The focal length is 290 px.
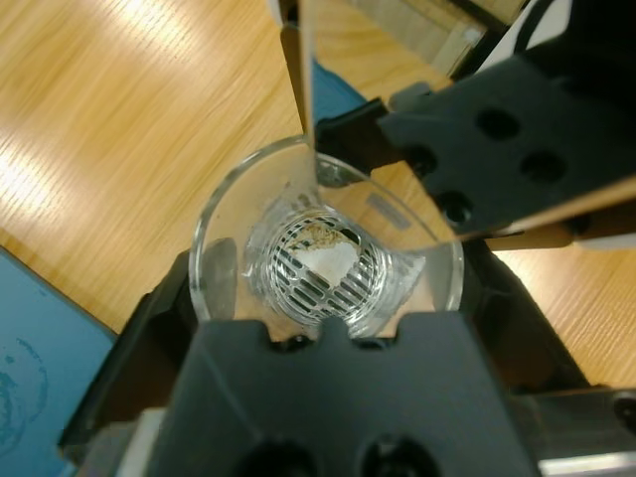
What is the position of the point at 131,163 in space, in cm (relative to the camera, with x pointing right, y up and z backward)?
(-12.2, 6.0, -18.6)

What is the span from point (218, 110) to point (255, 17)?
0.226 feet

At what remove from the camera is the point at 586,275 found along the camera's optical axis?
0.189m

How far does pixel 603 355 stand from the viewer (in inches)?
7.31

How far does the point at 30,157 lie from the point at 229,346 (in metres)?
0.231

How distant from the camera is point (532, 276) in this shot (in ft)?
0.617

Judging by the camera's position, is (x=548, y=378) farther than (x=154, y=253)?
No

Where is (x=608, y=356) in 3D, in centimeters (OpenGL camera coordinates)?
(18.3, -6.4, -18.6)

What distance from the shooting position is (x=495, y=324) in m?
0.083

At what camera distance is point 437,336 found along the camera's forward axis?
52mm

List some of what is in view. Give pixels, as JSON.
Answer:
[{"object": "glass", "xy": [224, 258]}]

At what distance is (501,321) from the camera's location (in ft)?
0.267

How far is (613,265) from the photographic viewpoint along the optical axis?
0.621 feet

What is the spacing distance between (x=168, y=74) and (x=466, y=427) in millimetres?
240

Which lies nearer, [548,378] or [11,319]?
[548,378]

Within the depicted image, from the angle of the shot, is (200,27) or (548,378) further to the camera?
(200,27)

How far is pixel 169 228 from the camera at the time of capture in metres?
0.185
